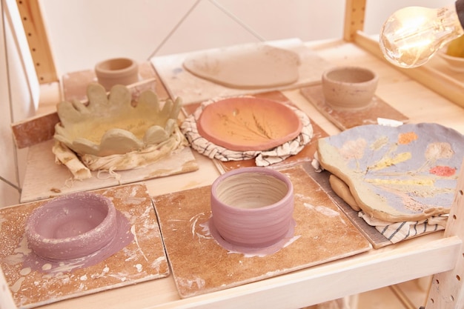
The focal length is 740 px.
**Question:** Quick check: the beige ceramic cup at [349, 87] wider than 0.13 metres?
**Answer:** no

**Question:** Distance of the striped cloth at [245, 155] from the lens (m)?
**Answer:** Roughly 1.16 metres from the viewpoint.

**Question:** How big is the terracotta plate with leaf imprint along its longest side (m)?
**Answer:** It's 0.17 metres long.

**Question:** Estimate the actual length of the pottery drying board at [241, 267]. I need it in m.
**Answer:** around 0.25 metres

